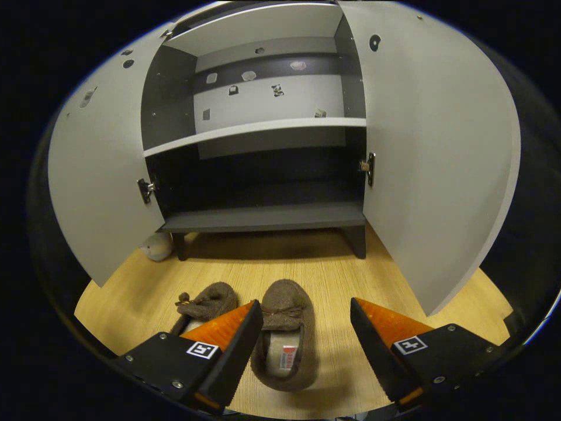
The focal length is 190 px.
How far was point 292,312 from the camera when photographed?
0.246 m

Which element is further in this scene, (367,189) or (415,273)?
(367,189)

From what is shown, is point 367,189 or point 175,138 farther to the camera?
point 175,138

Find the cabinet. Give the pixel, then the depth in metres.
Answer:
(265, 216), 0.386 metres

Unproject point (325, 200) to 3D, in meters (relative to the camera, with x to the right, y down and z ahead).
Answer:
(0.104, -0.027, 0.421)

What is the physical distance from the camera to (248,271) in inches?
15.47

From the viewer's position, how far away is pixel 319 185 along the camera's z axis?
0.513 metres

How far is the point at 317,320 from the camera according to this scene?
0.844 ft

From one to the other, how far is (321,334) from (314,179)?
0.466 m

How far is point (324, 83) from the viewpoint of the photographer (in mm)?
446

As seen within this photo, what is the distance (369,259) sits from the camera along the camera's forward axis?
1.215ft

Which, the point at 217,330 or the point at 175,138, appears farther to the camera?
the point at 175,138

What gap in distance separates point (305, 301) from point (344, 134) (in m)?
0.507

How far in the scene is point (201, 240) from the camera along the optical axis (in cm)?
53.6

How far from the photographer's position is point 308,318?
0.245 meters

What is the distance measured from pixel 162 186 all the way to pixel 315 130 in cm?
45.6

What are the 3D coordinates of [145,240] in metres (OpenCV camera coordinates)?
(-0.289, 0.066, 0.311)

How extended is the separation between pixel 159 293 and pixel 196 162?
0.454 metres
